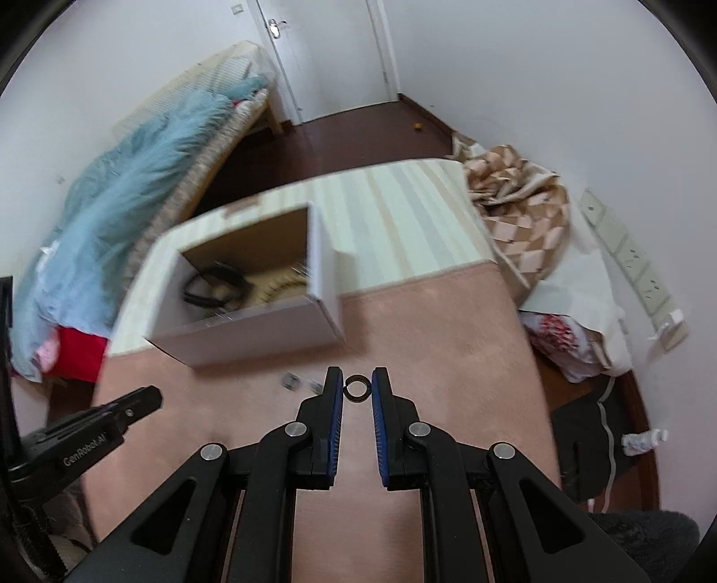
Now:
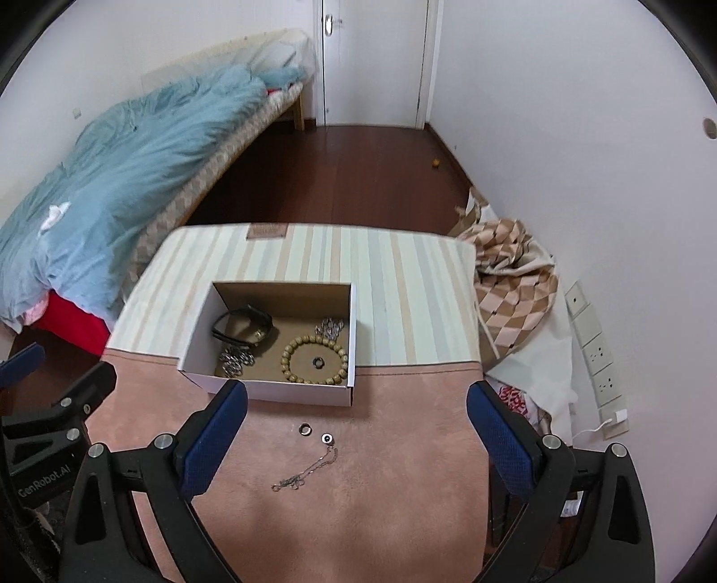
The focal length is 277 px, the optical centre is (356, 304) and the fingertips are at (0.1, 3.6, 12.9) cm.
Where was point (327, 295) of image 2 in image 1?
[291, 228]
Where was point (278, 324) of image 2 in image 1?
[252, 278]
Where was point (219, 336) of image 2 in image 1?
[190, 299]
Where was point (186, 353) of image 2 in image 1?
[155, 322]
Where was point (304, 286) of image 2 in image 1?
[263, 223]
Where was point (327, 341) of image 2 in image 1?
[304, 277]
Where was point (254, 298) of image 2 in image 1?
[220, 255]
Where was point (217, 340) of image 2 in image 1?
[190, 305]
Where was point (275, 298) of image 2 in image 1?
[241, 250]
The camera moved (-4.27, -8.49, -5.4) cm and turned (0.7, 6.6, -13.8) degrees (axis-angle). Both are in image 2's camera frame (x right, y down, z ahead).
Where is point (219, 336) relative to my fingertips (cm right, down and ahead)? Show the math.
Same point in image 1: (190, 299)
Lens distortion: too large to triangulate
Estimated depth ≈ 29.5 cm
Right of the camera ≈ -16.1 cm
Down from the camera ≈ 3.7 cm
From the fingertips = (right, down, depth) - fingertips = (-16.1, 3.7, 29.5) - (0.1, 3.6, 12.9) = (-16.2, 0.1, 16.6) cm
Would closing now pinch that exact spot? no
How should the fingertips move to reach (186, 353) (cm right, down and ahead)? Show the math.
Same point in image 1: (155, 322)
Lens distortion: too large to triangulate
Estimated depth ≈ 24.6 cm
Right of the camera ≈ -17.8 cm
Down from the camera ≈ 5.1 cm
From the fingertips = (right, down, depth) - fingertips = (-17.8, 5.1, 24.6) - (0.1, 3.6, 12.9) = (-17.9, 1.5, 11.7) cm
Would closing now pinch that exact spot? no
